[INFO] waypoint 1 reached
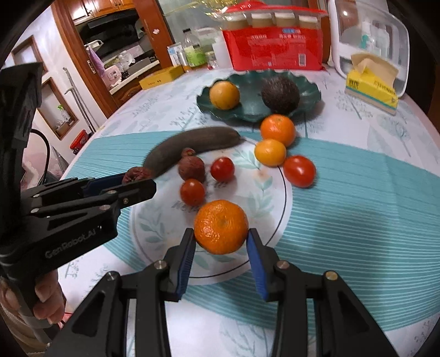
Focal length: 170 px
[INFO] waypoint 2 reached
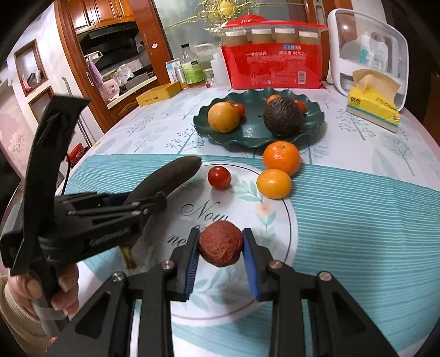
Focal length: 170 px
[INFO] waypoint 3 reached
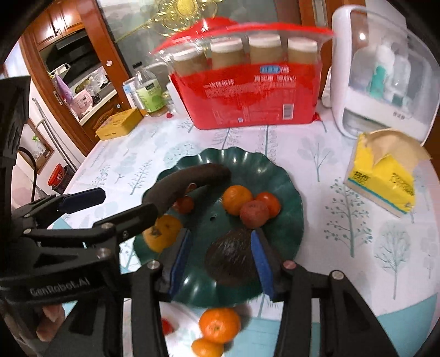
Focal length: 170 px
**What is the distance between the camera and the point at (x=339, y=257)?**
around 6.4 inches

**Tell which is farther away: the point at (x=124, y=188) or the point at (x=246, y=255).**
the point at (x=124, y=188)

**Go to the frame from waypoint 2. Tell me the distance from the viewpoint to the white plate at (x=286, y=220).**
around 6.2 inches

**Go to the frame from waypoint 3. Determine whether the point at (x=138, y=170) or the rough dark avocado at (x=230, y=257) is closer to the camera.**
the rough dark avocado at (x=230, y=257)

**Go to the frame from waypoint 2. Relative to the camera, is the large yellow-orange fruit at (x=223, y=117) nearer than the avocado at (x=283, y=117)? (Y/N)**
N

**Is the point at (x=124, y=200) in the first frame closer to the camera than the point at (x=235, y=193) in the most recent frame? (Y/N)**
Y

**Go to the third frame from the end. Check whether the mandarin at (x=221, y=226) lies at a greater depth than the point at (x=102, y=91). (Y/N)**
N

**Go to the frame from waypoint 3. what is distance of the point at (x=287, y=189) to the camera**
around 8.5 inches

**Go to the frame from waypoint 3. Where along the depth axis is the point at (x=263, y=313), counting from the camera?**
around 6.0 inches

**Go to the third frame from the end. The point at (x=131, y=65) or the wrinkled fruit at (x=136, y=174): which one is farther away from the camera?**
the point at (x=131, y=65)

